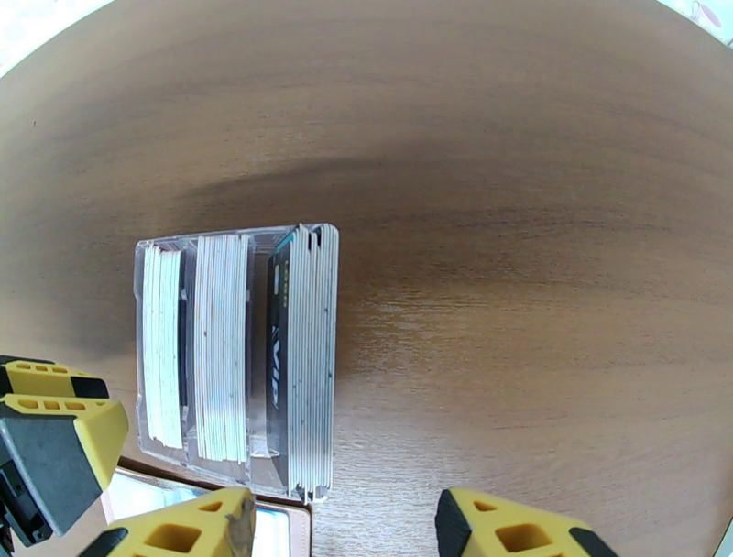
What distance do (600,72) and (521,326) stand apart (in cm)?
18.9

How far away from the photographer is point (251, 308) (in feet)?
0.472

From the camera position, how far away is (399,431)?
0.647ft

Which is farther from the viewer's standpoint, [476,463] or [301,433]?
[476,463]

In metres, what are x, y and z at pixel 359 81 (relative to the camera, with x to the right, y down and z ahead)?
(-0.001, -0.129, 0.199)

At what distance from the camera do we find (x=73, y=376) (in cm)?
14.9

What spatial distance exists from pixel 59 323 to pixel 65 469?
0.164 m

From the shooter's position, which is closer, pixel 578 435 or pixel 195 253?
pixel 195 253

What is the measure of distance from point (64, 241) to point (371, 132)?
0.233 m

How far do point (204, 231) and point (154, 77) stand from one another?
13.9cm

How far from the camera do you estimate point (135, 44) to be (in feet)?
0.708

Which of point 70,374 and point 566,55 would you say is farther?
point 566,55

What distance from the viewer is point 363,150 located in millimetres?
199

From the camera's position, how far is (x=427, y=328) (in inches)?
7.70

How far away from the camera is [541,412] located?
7.49 inches

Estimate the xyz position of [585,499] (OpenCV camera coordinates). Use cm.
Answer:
(14.1, 12.4, 18.7)

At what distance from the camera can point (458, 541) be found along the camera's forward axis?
0.074 meters

